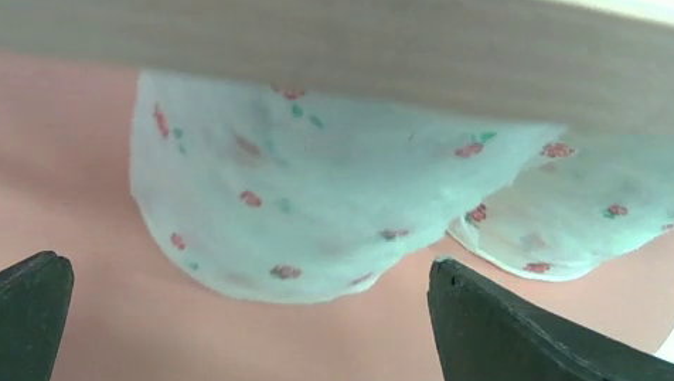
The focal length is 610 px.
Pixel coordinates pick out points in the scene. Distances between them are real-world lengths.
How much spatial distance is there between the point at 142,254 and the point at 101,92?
6.5 centimetres

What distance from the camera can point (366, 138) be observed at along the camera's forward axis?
12.0cm

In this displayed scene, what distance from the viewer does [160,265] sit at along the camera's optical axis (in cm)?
19.6

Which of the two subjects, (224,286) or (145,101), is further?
(224,286)

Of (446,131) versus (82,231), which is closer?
(446,131)

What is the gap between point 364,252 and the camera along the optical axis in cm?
16.8

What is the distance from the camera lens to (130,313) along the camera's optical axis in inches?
7.29

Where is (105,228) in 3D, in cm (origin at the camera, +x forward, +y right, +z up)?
(19.4, -7.6, -1.3)

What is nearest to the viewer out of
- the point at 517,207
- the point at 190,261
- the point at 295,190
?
the point at 295,190

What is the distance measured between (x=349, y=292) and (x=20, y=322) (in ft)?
0.380

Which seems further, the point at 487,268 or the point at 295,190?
the point at 487,268

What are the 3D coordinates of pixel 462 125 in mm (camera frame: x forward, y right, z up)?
(116, 23, 12)

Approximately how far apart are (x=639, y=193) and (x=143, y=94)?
0.149 m

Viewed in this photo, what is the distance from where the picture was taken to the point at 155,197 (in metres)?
0.182

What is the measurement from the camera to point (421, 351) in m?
0.221

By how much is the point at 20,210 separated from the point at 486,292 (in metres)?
0.147

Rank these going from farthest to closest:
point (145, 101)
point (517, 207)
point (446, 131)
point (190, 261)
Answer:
point (517, 207), point (190, 261), point (145, 101), point (446, 131)

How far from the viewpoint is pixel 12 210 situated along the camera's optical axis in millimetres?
185

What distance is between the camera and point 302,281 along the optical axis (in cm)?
18.5

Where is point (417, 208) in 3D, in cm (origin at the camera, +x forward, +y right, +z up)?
(14.4, 1.8, -0.4)

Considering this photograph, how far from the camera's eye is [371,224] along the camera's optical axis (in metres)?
0.150

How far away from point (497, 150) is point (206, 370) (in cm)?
11.5

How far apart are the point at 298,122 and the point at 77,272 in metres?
0.104
